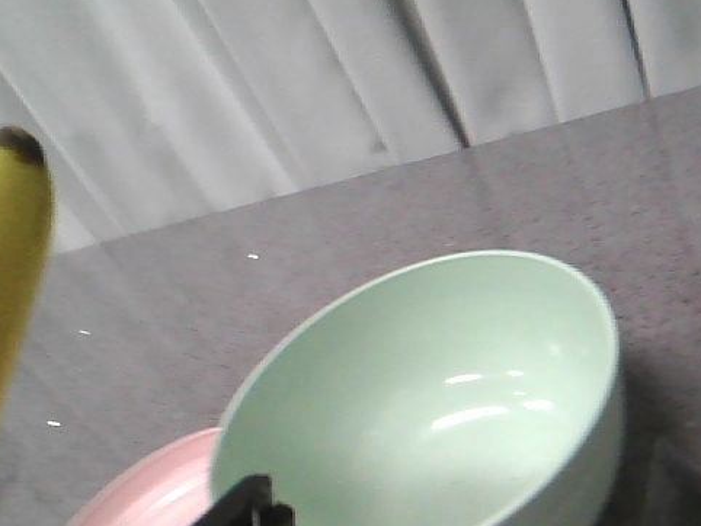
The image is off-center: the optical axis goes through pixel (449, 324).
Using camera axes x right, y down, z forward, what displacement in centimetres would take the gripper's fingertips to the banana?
(-13.9, -7.9, 11.2)

